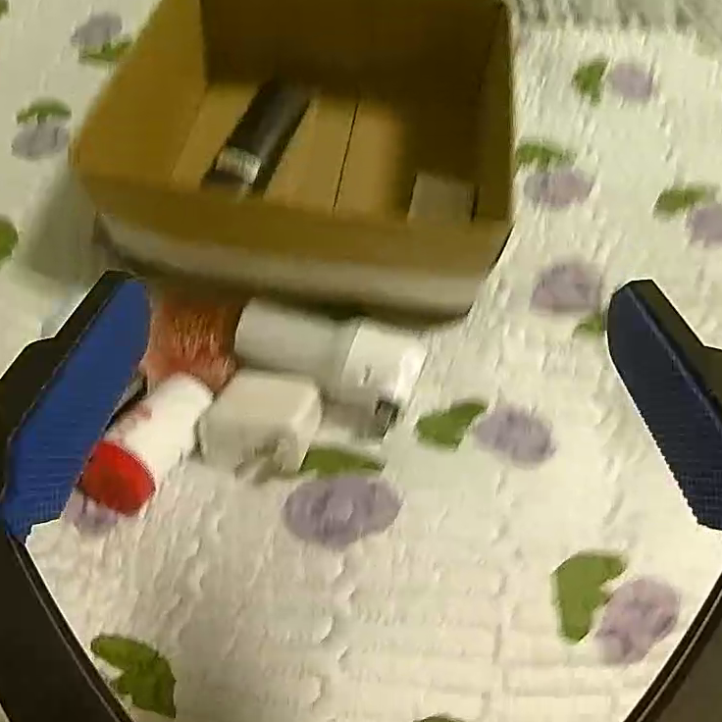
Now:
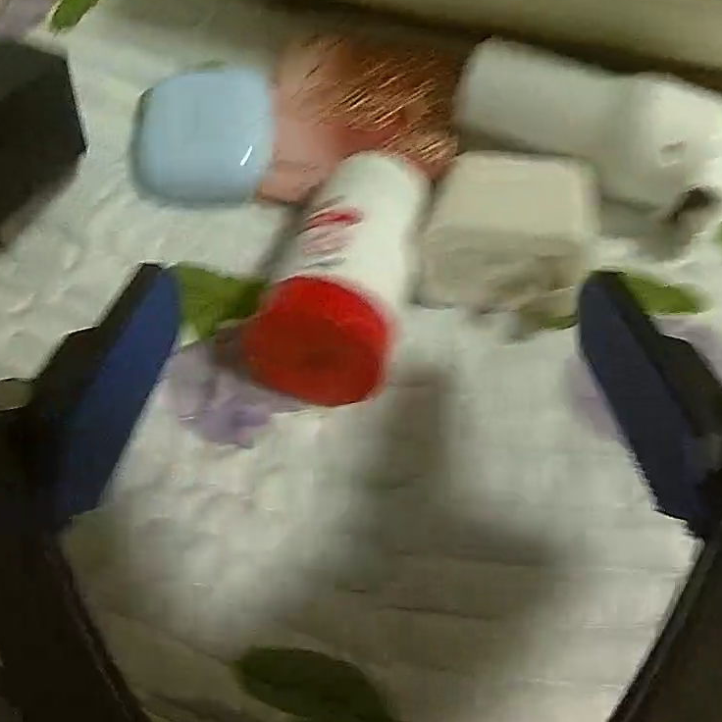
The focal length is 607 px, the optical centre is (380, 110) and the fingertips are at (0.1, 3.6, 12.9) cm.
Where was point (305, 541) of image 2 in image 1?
[132, 586]
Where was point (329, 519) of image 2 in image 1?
[145, 574]
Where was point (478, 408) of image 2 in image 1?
[229, 521]
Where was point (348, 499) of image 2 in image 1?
[156, 564]
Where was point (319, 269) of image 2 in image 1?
[124, 444]
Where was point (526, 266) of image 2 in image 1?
[262, 443]
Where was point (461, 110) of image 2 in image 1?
[235, 346]
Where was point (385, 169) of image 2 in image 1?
[184, 384]
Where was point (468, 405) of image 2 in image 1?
[223, 519]
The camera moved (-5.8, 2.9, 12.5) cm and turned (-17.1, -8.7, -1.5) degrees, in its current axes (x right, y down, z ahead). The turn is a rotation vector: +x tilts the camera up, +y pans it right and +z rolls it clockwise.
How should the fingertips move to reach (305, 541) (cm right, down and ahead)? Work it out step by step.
Same point in image 1: (132, 586)
Lens distortion: too large to triangulate
Estimated depth ~ 11.9 cm
Right of the camera ~ -1.8 cm
Down from the camera ~ 10.5 cm
From the fingertips = (right, down, depth) - fingertips = (-1.8, 10.5, 11.9) - (0.1, 3.6, 12.9) = (-1.9, 6.9, -1.0) cm
Is that point where the fingertips would close? no
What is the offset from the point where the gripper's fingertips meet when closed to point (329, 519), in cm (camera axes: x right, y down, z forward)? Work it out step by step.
Same point in image 1: (145, 574)
Lens distortion: too large to triangulate
Estimated depth ~ 12.4 cm
Right of the camera ~ -1.3 cm
Down from the camera ~ 10.0 cm
From the fingertips = (right, down, depth) - fingertips = (-1.3, 10.0, 12.4) - (0.1, 3.6, 12.9) = (-1.4, 6.4, -0.5) cm
Is that point where the fingertips would close? no
